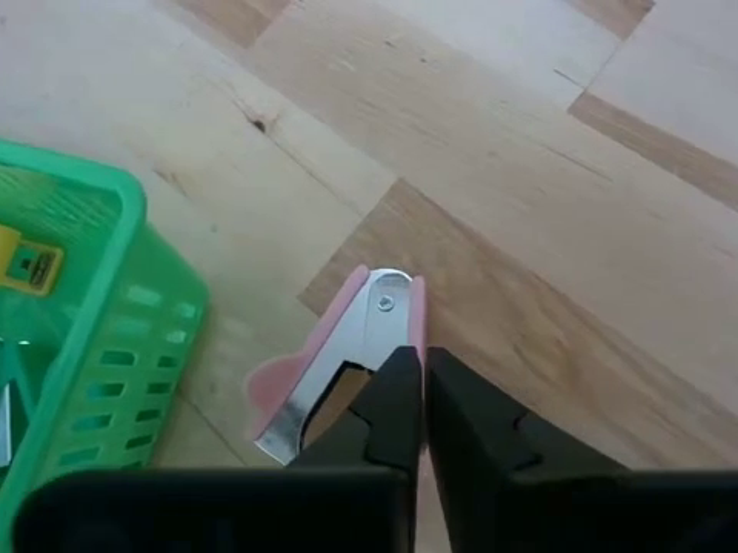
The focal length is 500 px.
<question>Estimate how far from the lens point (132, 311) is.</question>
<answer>10.4cm</answer>
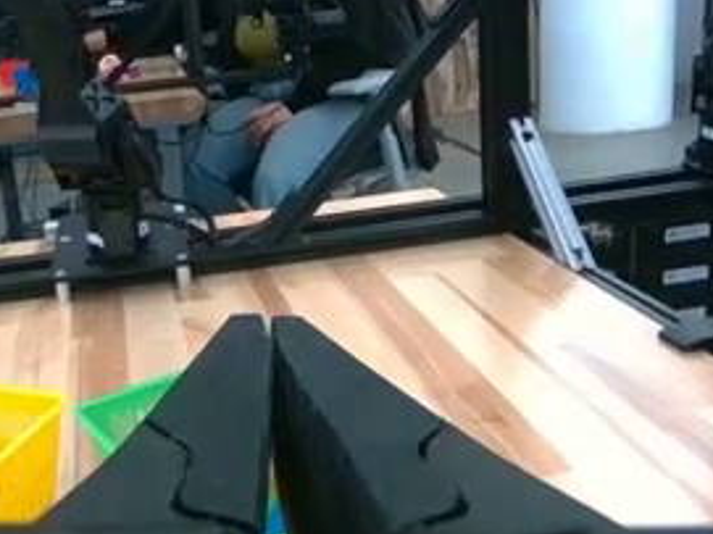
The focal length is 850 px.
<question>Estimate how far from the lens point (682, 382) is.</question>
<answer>55.5cm</answer>
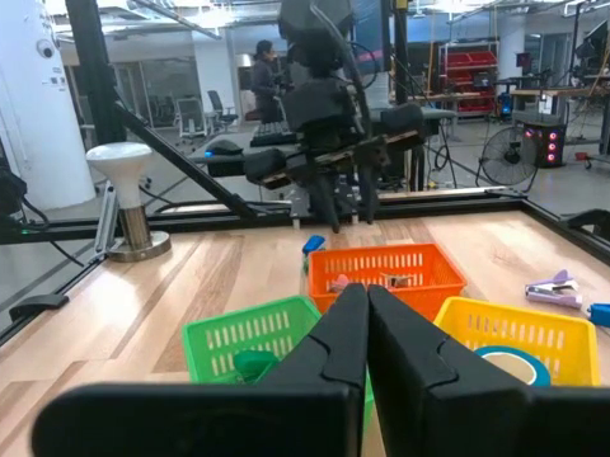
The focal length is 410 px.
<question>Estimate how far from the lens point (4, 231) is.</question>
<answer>79.0cm</answer>
